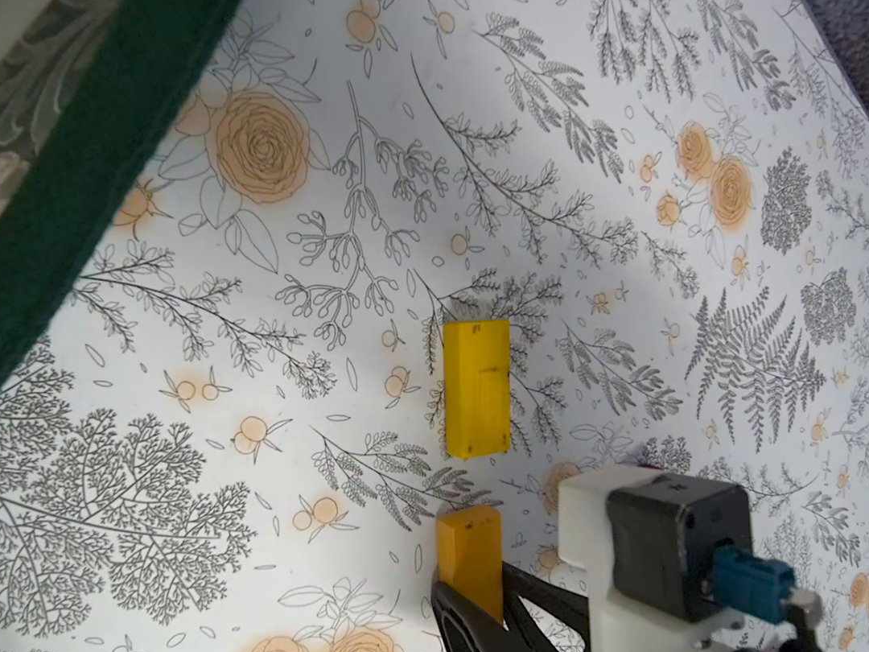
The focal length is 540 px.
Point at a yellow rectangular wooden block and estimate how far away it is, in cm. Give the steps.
Location: (477, 342)
Edge pixels: (476, 321), (479, 455)
Apparent size = √((479 - 476)² + (455 - 321)²) = 134 px
Physical size ≈ 5.8 cm
Distance from the camera = focal length × physical size / apparent size = 540 × 5.8 / 134 = 23.4 cm
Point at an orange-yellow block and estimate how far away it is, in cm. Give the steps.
Location: (467, 530)
Edge pixels: (439, 565), (501, 564)
Apparent size = √((501 - 439)² + (565 - 564)²) = 62 px
Physical size ≈ 3.0 cm
Distance from the camera = focal length × physical size / apparent size = 540 × 3.0 / 62 = 26.1 cm
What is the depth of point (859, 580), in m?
0.456
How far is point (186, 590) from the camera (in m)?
0.216
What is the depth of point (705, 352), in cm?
33.9
